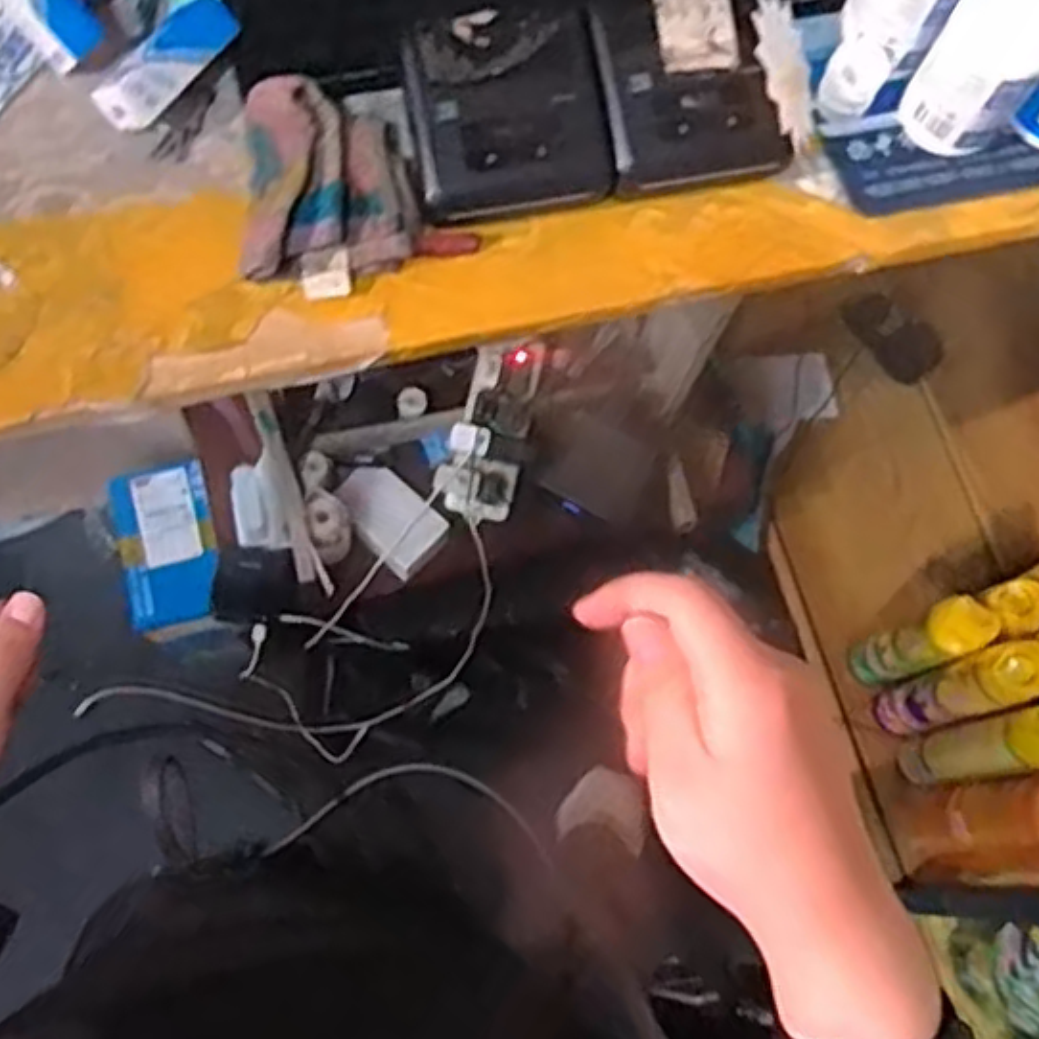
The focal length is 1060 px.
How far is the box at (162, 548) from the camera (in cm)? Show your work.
Edge pixels: (149, 471), (185, 629)
True size ≈ 21.2 cm
Apparent size = √((185 − 149)² + (629 − 471)²) = 162 px
Distance = focal length × true size ÷ apparent size = 1060 × 21.2 ÷ 162 = 138.7 cm
